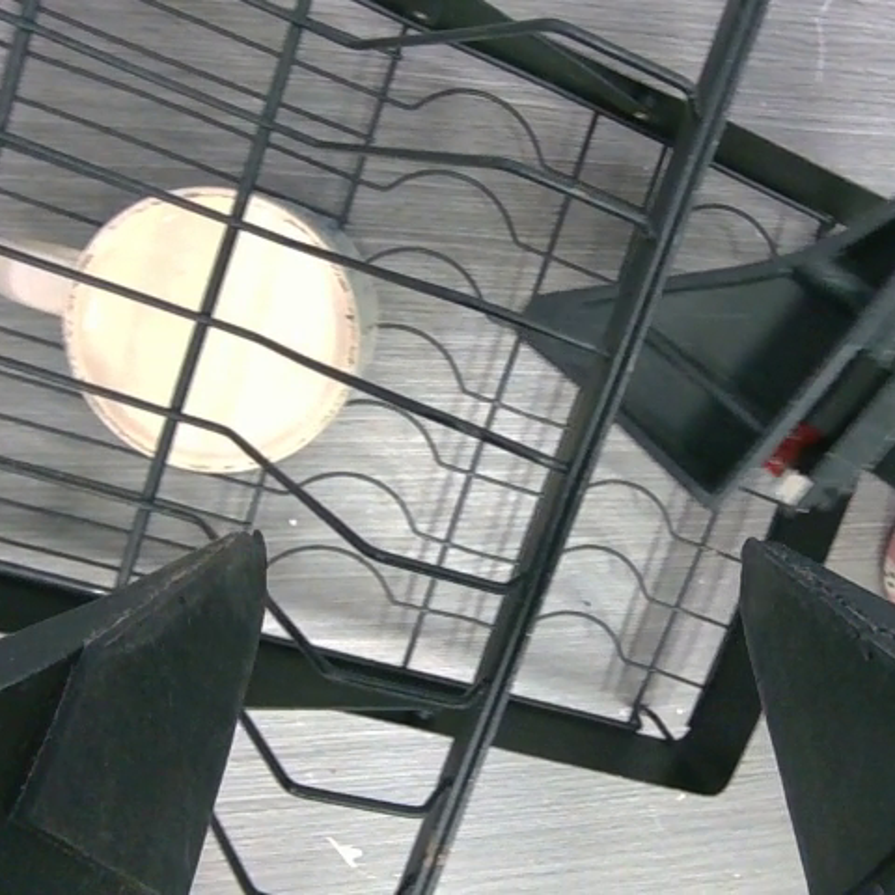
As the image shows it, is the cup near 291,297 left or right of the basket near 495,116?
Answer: Left
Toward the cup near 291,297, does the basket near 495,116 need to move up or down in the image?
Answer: Down
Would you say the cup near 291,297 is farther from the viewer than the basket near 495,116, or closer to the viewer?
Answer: Closer
